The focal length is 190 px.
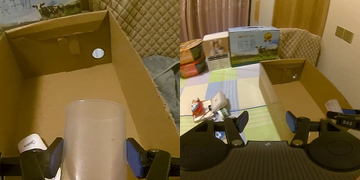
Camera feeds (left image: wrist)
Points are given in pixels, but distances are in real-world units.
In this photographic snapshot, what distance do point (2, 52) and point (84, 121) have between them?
10.22 inches

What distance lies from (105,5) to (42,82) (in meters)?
0.38

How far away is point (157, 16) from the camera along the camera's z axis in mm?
648

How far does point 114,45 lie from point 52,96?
157 millimetres

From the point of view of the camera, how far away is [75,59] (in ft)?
1.33

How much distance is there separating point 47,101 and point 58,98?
23 millimetres

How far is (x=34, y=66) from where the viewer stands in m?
0.40

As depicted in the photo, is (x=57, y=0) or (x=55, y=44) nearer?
(x=55, y=44)

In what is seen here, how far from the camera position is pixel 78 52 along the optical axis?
0.39 m

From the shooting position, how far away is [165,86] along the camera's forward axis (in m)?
0.67

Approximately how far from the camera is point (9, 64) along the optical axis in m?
0.35

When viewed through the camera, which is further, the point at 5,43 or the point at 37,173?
the point at 5,43

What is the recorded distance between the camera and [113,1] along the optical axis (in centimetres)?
60.8

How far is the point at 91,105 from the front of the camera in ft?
0.46

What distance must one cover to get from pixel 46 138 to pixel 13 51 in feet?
0.63

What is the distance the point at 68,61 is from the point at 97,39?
0.256ft

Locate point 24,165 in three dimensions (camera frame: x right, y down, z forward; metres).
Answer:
(-0.030, 0.034, 0.079)

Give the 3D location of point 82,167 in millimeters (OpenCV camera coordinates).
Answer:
(-5, 50, 116)

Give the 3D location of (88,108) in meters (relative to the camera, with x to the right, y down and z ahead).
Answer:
(-0.001, 0.014, 0.137)

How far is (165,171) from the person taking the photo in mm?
71

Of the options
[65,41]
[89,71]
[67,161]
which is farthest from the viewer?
[89,71]

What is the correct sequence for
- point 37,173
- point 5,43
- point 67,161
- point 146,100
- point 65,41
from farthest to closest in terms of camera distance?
1. point 65,41
2. point 5,43
3. point 146,100
4. point 67,161
5. point 37,173

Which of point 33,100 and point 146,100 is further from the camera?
point 33,100
